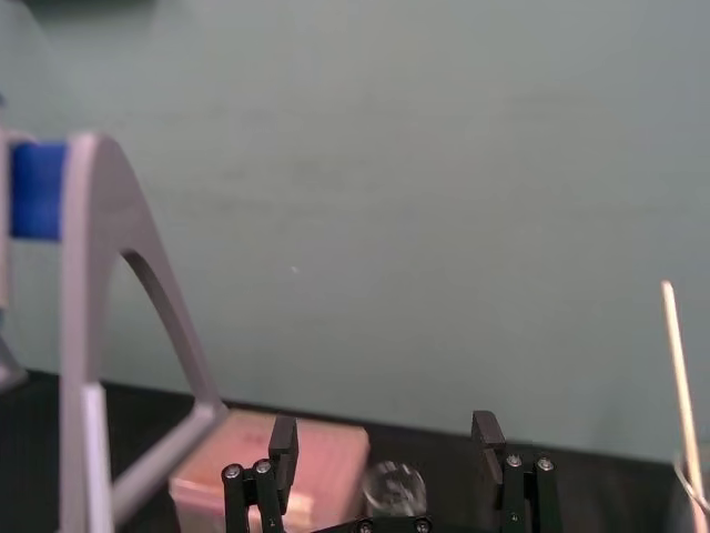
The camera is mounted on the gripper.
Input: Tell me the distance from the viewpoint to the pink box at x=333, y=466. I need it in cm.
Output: Approximately 29.7 cm.
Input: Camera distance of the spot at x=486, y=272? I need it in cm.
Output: Approximately 63.1 cm.
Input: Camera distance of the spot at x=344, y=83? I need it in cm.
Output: Approximately 60.0 cm.
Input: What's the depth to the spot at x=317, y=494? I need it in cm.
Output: Approximately 27.3 cm.
